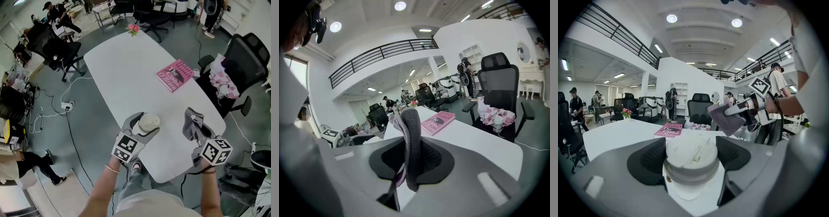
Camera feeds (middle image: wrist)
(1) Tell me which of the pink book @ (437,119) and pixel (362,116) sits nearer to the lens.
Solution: pink book @ (437,119)
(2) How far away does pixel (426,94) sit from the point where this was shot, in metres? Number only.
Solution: 2.12
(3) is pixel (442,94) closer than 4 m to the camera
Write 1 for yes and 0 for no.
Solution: 1
